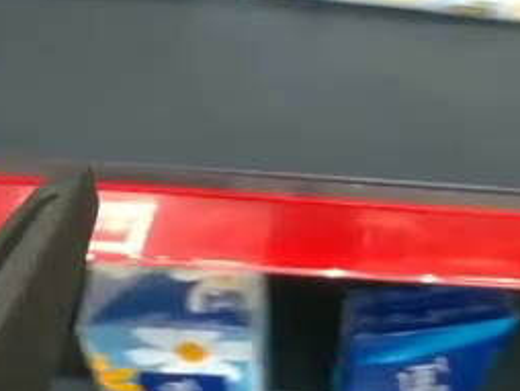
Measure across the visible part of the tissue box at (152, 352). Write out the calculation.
Physical span ≈ 13.9 cm
Endpoints: (85, 348), (263, 359)
Span in the image = sqrt((263 - 85)^2 + (359 - 348)^2) = 178 px
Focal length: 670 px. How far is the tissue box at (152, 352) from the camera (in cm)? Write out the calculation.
Depth = focal length * physical span / span in the image = 670 * 13.9 / 178 = 52.3 cm
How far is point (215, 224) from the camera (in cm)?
30.8
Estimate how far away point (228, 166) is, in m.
0.315
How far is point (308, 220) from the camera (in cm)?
30.6
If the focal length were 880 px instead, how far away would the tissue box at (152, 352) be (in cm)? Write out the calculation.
Depth = focal length * physical span / span in the image = 880 * 13.9 / 178 = 68.7 cm
